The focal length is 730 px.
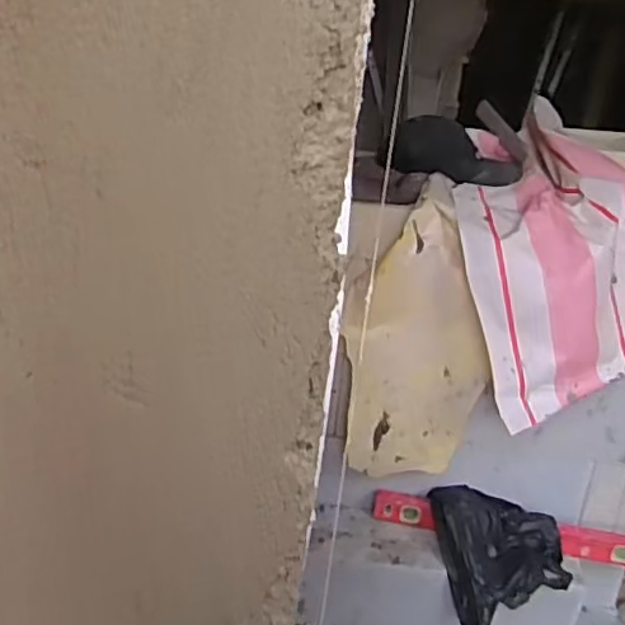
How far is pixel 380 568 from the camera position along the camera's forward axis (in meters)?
1.48

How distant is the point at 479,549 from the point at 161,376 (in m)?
1.17

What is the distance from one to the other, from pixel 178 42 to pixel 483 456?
1287mm

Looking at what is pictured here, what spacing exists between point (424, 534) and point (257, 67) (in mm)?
1309

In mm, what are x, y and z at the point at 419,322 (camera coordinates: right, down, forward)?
(199, 17, 1339)

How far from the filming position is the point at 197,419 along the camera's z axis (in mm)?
428

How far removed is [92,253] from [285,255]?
103 mm

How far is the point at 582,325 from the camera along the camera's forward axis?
127.8 centimetres

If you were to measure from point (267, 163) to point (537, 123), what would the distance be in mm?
1174

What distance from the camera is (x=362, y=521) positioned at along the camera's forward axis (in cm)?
147.5

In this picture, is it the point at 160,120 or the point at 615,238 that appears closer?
the point at 160,120

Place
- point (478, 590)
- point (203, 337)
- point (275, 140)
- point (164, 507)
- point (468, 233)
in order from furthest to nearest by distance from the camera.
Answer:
point (478, 590), point (468, 233), point (164, 507), point (203, 337), point (275, 140)

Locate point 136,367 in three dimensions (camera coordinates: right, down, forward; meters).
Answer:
(-0.100, 0.031, 0.416)

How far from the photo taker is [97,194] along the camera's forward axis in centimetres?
37.2

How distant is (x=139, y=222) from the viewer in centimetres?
37.8

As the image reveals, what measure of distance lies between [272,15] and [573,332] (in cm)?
107.5

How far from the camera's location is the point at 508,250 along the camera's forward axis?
1235 mm

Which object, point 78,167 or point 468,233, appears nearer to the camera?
point 78,167

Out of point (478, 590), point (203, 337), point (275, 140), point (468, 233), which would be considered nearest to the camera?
point (275, 140)

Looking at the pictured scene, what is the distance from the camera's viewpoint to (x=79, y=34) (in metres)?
0.34

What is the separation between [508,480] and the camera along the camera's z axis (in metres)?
1.51

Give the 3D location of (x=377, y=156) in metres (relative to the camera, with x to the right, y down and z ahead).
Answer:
(0.130, -0.309, 1.436)

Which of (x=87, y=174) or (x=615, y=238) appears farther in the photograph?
(x=615, y=238)
